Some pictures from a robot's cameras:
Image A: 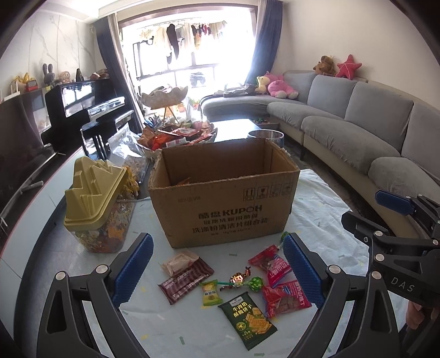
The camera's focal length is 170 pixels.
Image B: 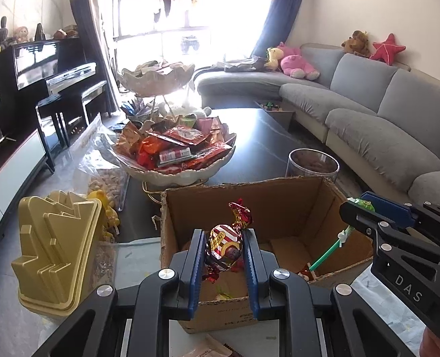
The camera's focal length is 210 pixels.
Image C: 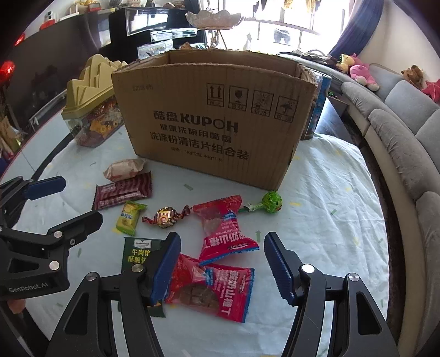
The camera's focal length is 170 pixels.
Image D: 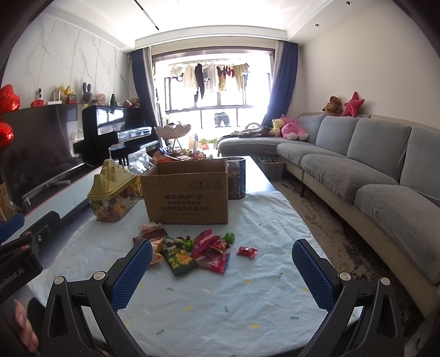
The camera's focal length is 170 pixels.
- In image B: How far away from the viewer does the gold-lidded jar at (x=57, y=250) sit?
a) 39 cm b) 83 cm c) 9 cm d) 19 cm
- d
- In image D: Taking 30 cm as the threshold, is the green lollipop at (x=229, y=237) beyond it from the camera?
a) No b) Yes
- b
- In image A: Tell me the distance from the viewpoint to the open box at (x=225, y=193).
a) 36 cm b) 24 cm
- b
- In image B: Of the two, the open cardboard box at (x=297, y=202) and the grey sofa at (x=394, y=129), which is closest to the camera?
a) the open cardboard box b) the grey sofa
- a
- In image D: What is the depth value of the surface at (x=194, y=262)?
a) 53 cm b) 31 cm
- b
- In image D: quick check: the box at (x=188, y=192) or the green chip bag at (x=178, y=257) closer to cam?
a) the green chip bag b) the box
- a
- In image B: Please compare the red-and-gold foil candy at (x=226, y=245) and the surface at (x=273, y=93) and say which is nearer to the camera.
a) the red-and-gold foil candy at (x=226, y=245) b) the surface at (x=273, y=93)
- a
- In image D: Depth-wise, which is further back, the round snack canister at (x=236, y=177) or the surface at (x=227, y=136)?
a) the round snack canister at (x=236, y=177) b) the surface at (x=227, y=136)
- b
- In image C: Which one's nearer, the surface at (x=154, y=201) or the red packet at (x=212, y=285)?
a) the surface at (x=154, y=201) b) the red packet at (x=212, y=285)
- b
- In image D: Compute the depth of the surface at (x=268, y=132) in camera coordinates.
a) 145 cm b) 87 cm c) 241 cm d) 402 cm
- c
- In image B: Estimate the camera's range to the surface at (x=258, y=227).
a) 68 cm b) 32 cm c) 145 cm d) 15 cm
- b
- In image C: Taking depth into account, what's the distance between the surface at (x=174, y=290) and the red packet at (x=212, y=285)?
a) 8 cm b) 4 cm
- b
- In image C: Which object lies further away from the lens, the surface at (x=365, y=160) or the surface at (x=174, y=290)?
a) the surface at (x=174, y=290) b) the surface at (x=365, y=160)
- b
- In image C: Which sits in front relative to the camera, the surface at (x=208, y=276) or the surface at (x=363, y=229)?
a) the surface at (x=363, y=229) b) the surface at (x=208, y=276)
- b
